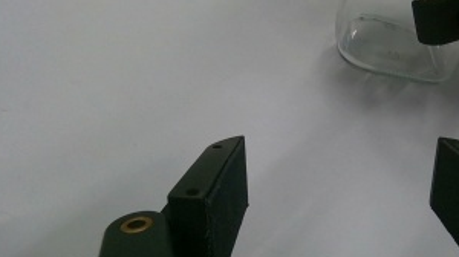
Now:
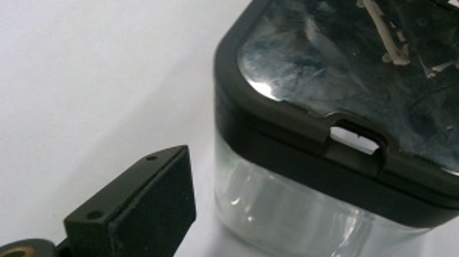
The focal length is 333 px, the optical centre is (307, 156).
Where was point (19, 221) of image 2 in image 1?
[172, 78]
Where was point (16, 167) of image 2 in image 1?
[177, 50]
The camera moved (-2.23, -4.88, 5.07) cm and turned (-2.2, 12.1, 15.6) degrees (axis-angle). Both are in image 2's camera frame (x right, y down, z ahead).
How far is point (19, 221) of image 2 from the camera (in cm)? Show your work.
Match in image 1: (172, 78)
Lens distortion: small
Corrected for the turn = (172, 78) rotated by (2.2, -12.1, -15.6) degrees = (59, 109)
Shift in y = 109 - 221 = -112 px
Pixels from centre = 109 - 156 = -47 px
Depth = (focal length * move down - pixels from centre * move ahead) / shift = (333 * (-4.88) - (-47) * 5.07) / (-112) = (-1625.04 - (-238.29)) / (-112) = -1386.75 / (-112) = 12.4 cm
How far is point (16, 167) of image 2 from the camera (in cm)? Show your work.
Match in image 1: (177, 50)
Lens distortion: small
Corrected for the turn = (177, 50) rotated by (2.2, -12.1, -15.6) degrees = (55, 76)
Shift in y = 76 - 167 = -91 px
Pixels from centre = 76 - 156 = -80 px
Depth = (focal length * move down - pixels from centre * move ahead) / shift = (333 * (-4.88) - (-80) * 5.07) / (-91) = (-1625.04 - (-405.6)) / (-91) = -1219.44 / (-91) = 13.4 cm
